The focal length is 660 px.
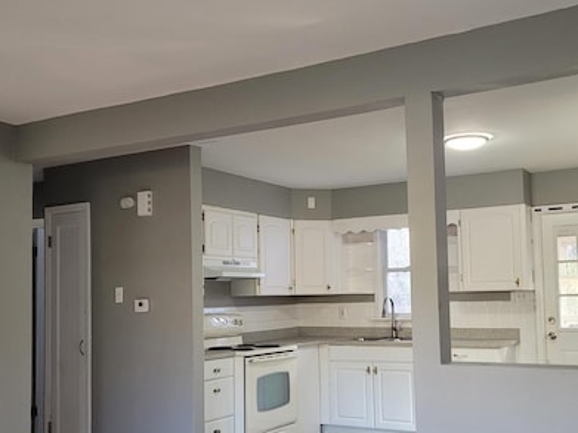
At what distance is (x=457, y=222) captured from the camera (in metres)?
6.00

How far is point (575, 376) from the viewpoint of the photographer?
2397 millimetres

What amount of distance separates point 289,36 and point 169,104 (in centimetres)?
101

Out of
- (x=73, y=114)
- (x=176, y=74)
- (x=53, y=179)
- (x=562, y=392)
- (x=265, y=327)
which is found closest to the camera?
(x=562, y=392)

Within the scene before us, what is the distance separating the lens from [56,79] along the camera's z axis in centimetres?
327

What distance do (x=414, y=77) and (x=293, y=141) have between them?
1.85 meters

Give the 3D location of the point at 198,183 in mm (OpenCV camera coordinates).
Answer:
(-642, -228, 4752)

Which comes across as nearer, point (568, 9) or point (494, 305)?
point (568, 9)

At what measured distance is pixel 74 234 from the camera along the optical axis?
16.9 feet

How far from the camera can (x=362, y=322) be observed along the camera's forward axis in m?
6.65

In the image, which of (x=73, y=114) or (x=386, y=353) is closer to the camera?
(x=73, y=114)

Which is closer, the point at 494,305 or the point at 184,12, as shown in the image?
the point at 184,12

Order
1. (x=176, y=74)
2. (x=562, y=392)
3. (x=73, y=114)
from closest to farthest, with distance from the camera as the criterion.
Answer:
(x=562, y=392), (x=176, y=74), (x=73, y=114)

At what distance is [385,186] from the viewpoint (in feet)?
21.2

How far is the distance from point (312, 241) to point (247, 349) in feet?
5.32

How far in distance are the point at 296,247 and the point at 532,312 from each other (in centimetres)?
229

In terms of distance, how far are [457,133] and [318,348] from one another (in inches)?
101

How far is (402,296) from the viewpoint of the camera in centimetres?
653

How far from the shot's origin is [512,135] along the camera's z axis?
4545mm

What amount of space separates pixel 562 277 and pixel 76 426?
4317 mm

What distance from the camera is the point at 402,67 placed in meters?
2.86

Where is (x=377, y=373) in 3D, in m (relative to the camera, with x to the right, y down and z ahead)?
(0.79, 1.40, 5.80)

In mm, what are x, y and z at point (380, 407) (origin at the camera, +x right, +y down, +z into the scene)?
(816, 1698, 5764)
